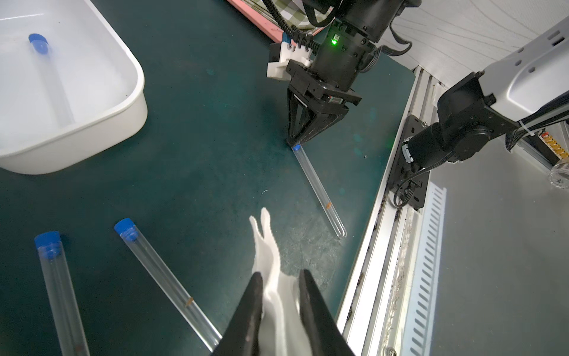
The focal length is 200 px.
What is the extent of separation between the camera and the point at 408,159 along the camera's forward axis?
36.8cm

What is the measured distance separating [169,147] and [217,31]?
0.243 m

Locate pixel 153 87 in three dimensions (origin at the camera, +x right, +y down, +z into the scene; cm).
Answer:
(-18.6, -11.4, 28.9)

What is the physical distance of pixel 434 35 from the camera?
1.621 feet

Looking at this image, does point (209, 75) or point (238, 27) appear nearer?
point (209, 75)

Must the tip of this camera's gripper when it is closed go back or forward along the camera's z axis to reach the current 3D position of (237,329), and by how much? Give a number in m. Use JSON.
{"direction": "back", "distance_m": 0.032}

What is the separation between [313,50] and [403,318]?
357mm

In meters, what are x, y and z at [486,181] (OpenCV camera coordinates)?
(0.448, 0.020, 0.435)

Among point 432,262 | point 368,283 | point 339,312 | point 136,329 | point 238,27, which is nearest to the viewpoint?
point 136,329

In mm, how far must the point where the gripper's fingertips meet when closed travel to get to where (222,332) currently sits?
164

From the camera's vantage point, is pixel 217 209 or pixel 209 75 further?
pixel 209 75

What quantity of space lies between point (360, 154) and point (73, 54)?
451mm

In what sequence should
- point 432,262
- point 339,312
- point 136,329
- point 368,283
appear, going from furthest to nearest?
1. point 432,262
2. point 368,283
3. point 339,312
4. point 136,329

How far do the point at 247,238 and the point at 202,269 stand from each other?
5.8 cm

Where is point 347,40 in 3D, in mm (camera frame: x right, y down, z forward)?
(71, -132, 215)

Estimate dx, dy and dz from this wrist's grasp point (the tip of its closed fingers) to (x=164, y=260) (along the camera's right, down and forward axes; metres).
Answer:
(-0.126, 0.039, 0.119)

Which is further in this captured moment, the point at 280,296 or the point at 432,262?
the point at 432,262

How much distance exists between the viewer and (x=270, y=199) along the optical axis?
276mm

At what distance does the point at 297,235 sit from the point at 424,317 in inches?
8.07

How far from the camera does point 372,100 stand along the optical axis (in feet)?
1.411

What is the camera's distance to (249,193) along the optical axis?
0.271 metres

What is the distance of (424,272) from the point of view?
0.302 metres

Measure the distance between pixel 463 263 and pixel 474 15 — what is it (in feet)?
1.621

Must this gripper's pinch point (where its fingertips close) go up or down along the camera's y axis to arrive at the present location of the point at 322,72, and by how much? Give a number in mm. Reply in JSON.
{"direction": "up", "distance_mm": 161}

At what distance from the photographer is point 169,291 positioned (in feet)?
0.674

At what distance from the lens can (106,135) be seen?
0.213m

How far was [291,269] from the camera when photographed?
24.9 centimetres
